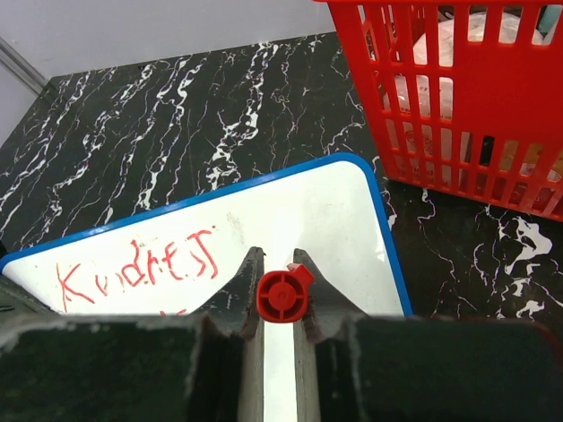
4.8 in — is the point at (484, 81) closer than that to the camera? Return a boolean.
false
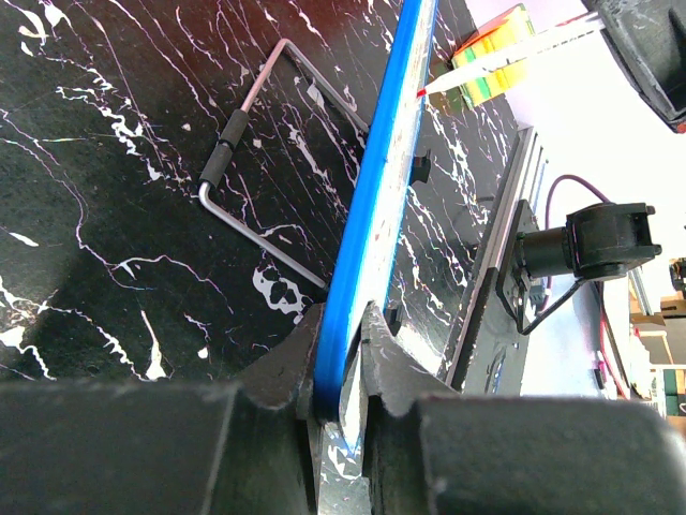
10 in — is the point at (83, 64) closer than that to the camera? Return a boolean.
true
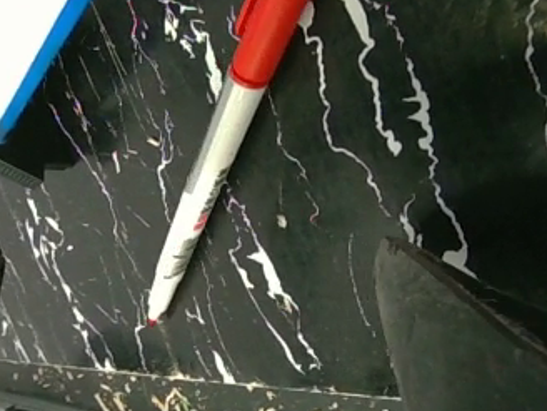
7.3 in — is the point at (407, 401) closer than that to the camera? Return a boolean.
true
